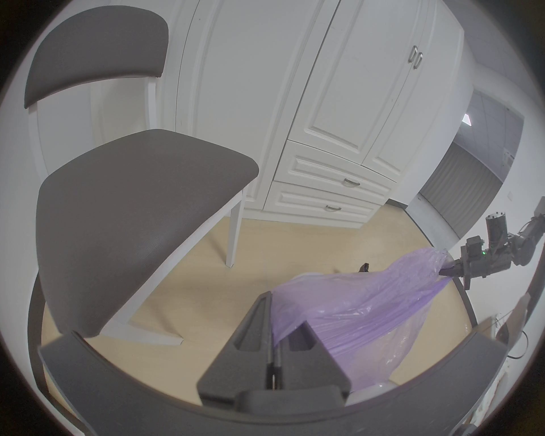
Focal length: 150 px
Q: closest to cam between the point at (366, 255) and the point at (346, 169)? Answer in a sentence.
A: The point at (346, 169) is in front.
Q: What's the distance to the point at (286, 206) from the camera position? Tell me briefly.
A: 75.4 cm or so.
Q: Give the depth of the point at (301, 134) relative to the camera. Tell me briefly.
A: Depth: 49.7 cm.
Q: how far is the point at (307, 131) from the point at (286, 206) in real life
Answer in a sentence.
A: I get 37.6 cm.
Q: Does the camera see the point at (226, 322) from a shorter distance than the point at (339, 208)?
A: yes
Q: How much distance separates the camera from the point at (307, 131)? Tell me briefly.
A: Somewhere near 49.0 cm.
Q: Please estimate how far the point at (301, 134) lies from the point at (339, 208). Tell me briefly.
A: Best guess: 49.7 cm.
